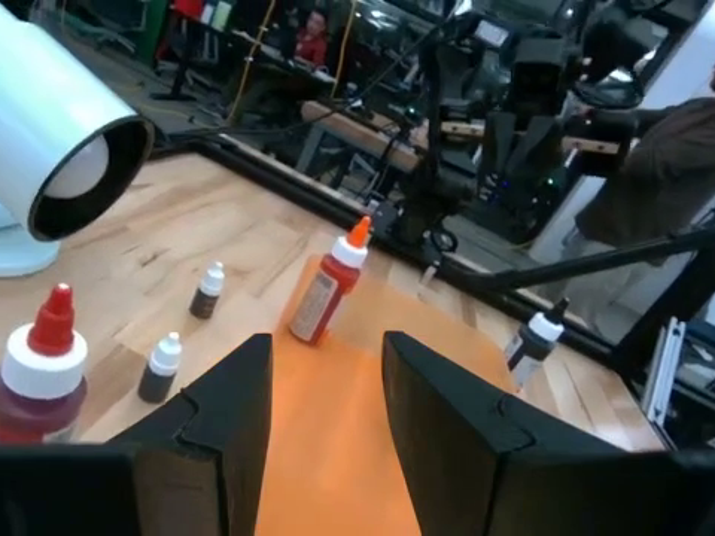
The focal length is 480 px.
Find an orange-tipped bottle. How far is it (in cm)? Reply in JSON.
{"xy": [338, 273], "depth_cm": 39.5}
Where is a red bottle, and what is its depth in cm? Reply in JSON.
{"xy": [35, 396], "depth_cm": 17.0}
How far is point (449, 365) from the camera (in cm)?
8.6
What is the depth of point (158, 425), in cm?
6.5
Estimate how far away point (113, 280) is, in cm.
39.4
